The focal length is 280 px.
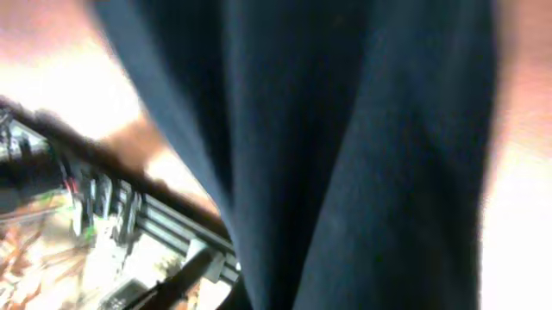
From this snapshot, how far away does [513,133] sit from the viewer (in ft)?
0.72

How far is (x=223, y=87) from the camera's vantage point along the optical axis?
24.1cm

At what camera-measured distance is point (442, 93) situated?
0.720ft

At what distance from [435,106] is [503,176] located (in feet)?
0.28

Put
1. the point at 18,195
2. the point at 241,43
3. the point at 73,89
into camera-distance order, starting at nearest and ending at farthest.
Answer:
the point at 241,43 < the point at 18,195 < the point at 73,89

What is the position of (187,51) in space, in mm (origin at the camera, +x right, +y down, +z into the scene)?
(-78, -93, 253)

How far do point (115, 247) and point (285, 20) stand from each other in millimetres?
357

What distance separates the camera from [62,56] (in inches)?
14.43

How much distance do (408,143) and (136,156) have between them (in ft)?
1.04

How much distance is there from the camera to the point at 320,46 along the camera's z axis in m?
0.23

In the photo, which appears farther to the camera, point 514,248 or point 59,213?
point 59,213

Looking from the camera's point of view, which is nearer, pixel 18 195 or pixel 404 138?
pixel 404 138

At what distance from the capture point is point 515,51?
0.21 meters

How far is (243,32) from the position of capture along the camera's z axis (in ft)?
0.77

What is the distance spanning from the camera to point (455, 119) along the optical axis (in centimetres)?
22.4

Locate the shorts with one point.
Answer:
(346,155)

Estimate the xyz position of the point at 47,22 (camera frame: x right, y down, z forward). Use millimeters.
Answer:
(-294, -171, 362)

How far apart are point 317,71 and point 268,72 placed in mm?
41
